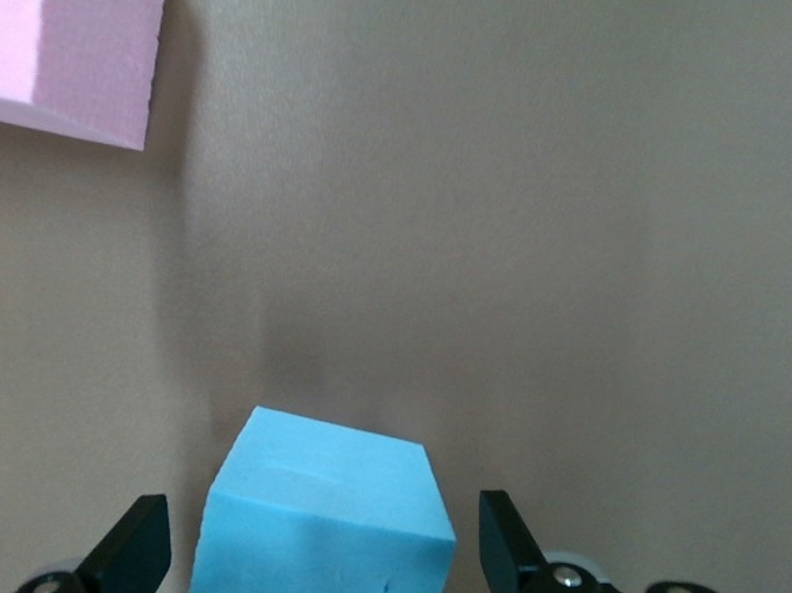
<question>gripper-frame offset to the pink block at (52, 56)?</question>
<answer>Left: 58 millimeters; up: 121 millimeters; back: 33 millimeters.</answer>
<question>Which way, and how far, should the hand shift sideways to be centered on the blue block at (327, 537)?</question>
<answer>Right: 3 millimeters.</answer>
